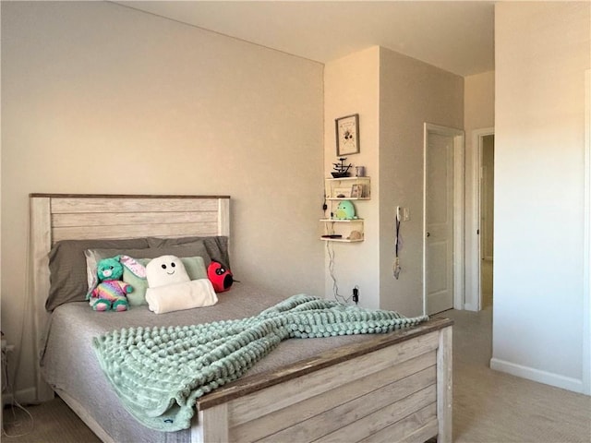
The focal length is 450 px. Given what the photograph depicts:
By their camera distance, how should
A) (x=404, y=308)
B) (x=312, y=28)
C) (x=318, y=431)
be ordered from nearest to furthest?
(x=318, y=431), (x=312, y=28), (x=404, y=308)

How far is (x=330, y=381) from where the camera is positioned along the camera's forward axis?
5.59ft

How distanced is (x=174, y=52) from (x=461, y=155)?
10.7ft

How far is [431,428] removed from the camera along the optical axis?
2.16 metres

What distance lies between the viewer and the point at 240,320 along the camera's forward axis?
2115 mm

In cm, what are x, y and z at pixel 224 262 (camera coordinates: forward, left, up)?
(337, 53, -31)

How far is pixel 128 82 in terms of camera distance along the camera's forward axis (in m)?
3.14

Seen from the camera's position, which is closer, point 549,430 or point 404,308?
point 549,430

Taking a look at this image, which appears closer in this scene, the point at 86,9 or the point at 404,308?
the point at 86,9

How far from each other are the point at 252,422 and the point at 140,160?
7.40 feet

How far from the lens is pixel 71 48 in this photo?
2895mm

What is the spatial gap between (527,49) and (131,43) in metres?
2.73

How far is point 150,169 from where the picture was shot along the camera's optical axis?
10.6 ft

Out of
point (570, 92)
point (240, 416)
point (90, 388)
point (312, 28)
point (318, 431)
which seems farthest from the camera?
point (312, 28)

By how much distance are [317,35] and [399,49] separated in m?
0.84

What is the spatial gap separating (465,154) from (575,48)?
2284 millimetres

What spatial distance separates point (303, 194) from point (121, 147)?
1766 mm

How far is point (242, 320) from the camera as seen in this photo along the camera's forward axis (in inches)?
81.9

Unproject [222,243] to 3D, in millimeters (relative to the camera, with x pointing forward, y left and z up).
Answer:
(3461, 569, -168)

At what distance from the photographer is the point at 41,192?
9.08ft

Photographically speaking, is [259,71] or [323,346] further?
[259,71]

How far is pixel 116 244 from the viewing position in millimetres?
2926

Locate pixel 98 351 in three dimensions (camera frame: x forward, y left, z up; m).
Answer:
(1.82, 0.80, -0.53)
